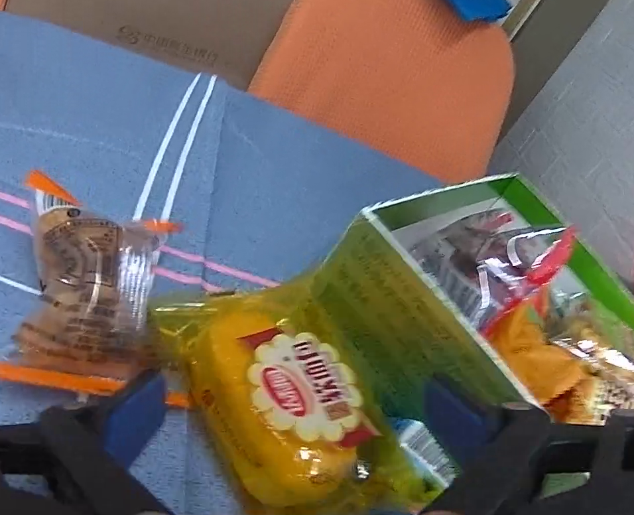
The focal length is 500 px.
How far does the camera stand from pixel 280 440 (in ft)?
0.442

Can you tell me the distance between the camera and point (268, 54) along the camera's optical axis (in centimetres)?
55.9

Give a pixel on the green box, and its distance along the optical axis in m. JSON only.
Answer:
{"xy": [391, 287], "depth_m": 0.183}

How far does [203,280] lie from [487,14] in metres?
0.570

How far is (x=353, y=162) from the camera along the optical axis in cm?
36.5

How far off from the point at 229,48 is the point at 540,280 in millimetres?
587

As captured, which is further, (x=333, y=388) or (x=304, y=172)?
(x=304, y=172)

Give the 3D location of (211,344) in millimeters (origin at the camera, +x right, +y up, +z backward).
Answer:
(-34, -28, -156)

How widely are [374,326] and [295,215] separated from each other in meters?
0.107

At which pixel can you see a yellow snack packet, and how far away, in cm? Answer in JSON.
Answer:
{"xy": [292, 407], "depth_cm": 14.2}

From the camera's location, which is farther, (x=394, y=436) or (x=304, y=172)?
(x=304, y=172)

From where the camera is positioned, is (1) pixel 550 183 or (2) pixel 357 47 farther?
(1) pixel 550 183

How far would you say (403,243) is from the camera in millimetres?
253

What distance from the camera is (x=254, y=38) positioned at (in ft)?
2.132

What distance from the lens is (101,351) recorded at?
0.138m

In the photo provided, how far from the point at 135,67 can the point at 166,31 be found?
360 mm

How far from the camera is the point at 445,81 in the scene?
0.619m

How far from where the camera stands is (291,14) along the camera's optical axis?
0.545m

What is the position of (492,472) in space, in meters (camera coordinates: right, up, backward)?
(0.029, -0.035, -0.072)
